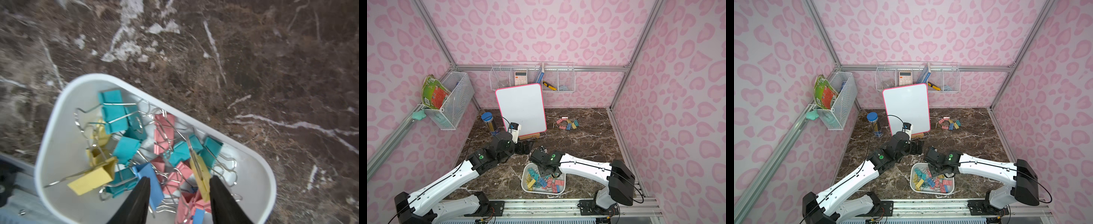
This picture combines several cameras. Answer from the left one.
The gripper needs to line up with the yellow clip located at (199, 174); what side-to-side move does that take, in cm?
2.6 centimetres right.

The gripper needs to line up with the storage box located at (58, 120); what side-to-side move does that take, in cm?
12.5 centimetres left.

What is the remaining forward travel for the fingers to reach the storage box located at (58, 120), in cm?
Roughly 5.0 centimetres ahead of the tips.

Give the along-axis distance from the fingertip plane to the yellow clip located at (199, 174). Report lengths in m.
The yellow clip located at (199, 174) is 0.043 metres ahead.

